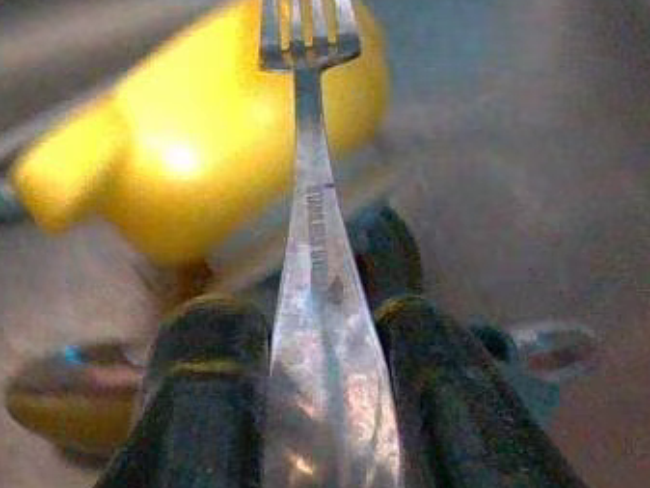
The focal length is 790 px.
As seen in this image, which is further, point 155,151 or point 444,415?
point 155,151

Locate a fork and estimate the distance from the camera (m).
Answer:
(319, 380), 0.091 m

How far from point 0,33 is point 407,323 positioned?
0.266 metres

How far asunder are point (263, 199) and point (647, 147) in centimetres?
14.6

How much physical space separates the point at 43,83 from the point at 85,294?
0.321 feet

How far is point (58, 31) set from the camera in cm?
30.7

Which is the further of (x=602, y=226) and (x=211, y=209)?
(x=602, y=226)

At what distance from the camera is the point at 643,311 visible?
0.252 metres

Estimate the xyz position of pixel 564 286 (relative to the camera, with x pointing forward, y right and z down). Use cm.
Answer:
(26.0, 7.7, 1.4)

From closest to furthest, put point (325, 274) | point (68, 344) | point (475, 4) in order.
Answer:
point (325, 274) → point (68, 344) → point (475, 4)

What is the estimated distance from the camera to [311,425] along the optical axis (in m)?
0.087

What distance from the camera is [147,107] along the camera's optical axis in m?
0.198

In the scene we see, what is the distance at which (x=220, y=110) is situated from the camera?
0.199 meters

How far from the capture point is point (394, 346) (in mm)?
90

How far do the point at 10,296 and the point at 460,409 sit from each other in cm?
23.5

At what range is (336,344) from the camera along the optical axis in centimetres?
9.4

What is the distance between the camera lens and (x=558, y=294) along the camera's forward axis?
0.851ft

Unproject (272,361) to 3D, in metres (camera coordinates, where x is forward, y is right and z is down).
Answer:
(0.094, -0.006, 0.014)
